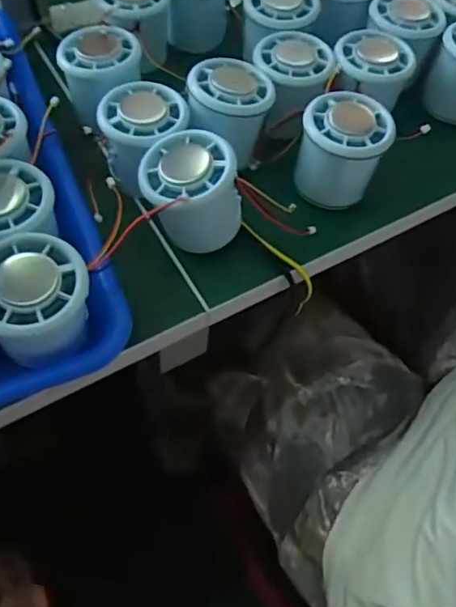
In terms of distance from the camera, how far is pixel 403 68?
37.9 centimetres

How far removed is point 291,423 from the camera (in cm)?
48.0

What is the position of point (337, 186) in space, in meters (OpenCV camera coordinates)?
(0.071, -0.076, 0.353)

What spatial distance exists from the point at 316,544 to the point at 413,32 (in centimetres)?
39.7

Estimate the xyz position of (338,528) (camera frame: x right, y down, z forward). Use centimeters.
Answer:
(8.4, 17.2, 43.0)

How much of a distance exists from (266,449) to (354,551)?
0.118m

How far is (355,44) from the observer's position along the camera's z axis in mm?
387

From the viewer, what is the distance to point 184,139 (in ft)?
1.040

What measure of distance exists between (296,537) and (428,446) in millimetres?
131

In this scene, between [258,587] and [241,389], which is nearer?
[241,389]

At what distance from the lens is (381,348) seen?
0.556 m

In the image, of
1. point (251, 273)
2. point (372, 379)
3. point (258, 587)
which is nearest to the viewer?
point (251, 273)

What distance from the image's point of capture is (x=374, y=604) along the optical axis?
387mm

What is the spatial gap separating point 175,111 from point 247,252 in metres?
0.103

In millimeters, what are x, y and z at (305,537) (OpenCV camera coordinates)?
(62, 188, 451)

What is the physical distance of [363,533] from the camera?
0.412 m

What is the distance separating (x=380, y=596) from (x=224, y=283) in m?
0.238

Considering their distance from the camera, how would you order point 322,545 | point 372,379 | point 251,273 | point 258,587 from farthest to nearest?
point 258,587 → point 372,379 → point 322,545 → point 251,273

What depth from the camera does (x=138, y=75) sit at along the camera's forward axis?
0.364 meters

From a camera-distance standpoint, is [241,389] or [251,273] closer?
[251,273]

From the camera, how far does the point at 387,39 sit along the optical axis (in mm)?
393

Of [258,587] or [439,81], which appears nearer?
[439,81]

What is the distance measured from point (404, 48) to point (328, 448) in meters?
0.317
